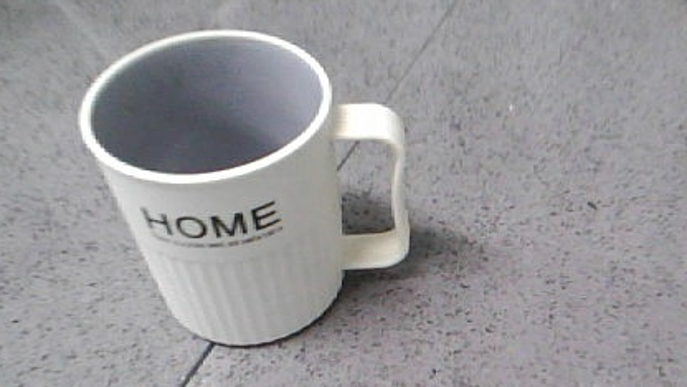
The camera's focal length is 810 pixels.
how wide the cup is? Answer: about 9.7 centimetres
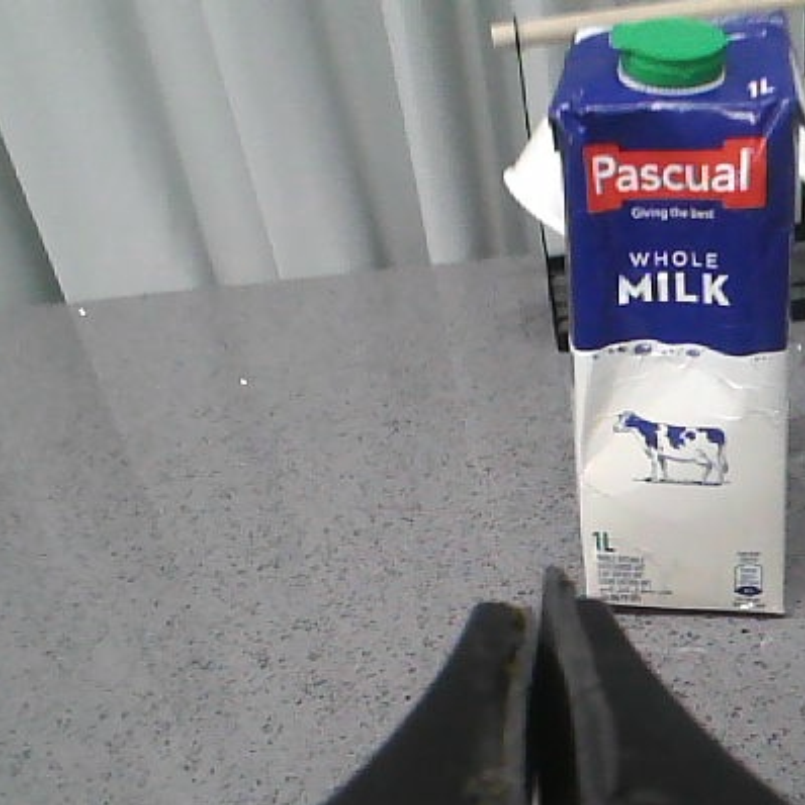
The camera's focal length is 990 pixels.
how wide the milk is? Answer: about 6.7 centimetres
